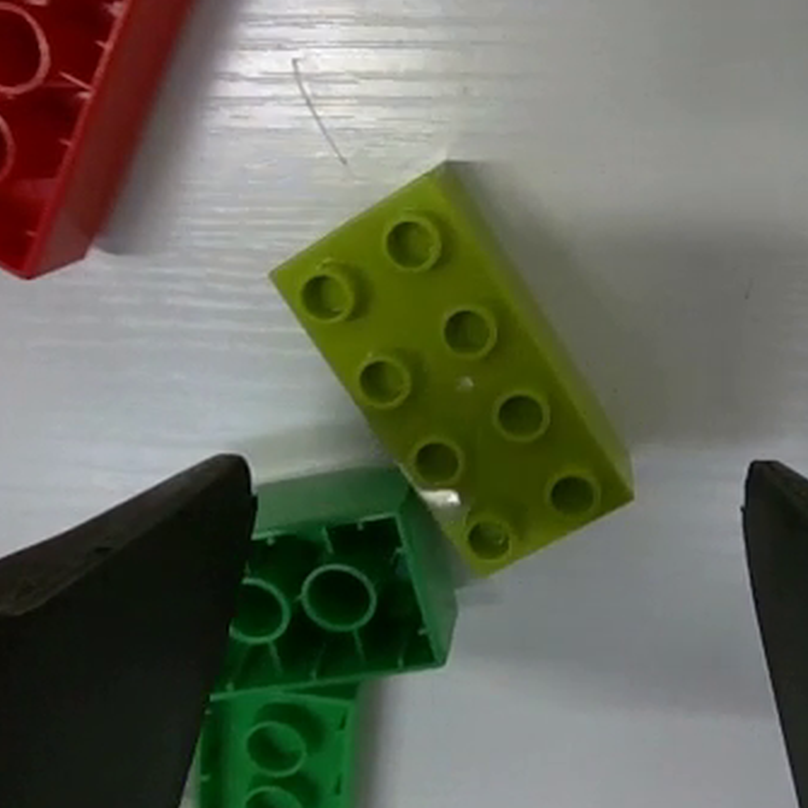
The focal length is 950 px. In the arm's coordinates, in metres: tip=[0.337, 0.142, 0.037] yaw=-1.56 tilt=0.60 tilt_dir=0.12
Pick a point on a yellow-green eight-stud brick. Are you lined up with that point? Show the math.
Yellow-green eight-stud brick: at (454, 370)
Going straight down, the gripper lands at: (499, 462)
Offset right in the image ≈ -0.007 m
Offset up in the image ≈ 0.015 m
Image right, in the arm's axes = (cos(yaw), sin(yaw)) = (cos(-1.56), sin(-1.56)) = (0.011, -1.000)
Image up, in the arm's axes = (-sin(yaw), cos(yaw)) = (1.000, 0.011)
Move = offset right · image right + offset up · image up = -0.007 · (0.011, -1.000) + 0.015 · (1.000, 0.011) = (0.015, 0.007) m
Target = tip + move = (0.337, 0.142) + (0.015, 0.007) = (0.352, 0.149) m
Length of the move = √(0.015² + 0.007²) = 0.017 m
Lined up (within 0.02 m)? 0.017 < 0.02, so yes
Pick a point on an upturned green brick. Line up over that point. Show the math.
Upturned green brick: at (329, 596)
Going straight down, the gripper lands at: (499, 462)
Offset right in the image ≈ -0.030 m
Offset up in the image ≈ -0.027 m
Image right, in the arm's axes = (cos(yaw), sin(yaw)) = (cos(-1.56), sin(-1.56)) = (0.011, -1.000)
Image up, in the arm's axes = (-sin(yaw), cos(yaw)) = (1.000, 0.011)
Move = offset right · image right + offset up · image up = -0.030 · (0.011, -1.000) + (-0.027) · (1.000, 0.011) = (-0.027, 0.030) m
Target = tip + move = (0.337, 0.142) + (-0.027, 0.030) = (0.310, 0.172) m
Length of the move = √((-0.027)² + 0.030²) = 0.040 m
Lined up before the move (within 0.02 m)? 0.040 ≥ 0.02, so no
